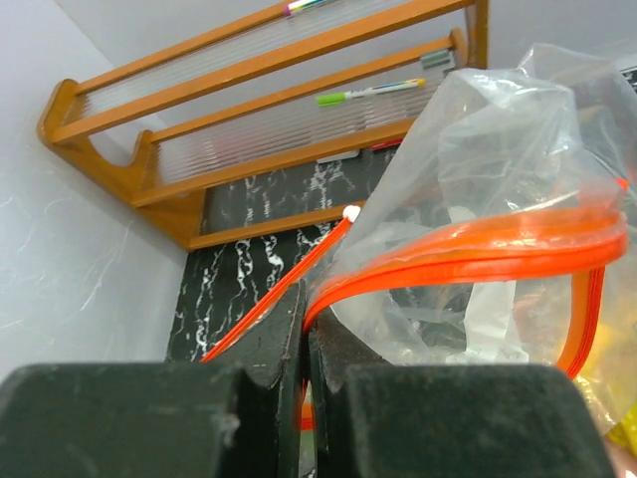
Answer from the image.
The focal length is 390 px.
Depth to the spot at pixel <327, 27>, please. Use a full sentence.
Measured from the camera, the spot at pixel <327, 27> is 0.385 metres away.
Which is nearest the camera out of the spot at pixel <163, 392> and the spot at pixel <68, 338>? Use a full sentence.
Checking the spot at pixel <163, 392> against the spot at pixel <68, 338>, the one with less depth is the spot at pixel <163, 392>.
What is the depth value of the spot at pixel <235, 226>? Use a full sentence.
The picture puts the spot at pixel <235, 226> at a depth of 0.686 metres.
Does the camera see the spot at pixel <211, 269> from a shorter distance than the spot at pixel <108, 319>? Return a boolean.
False
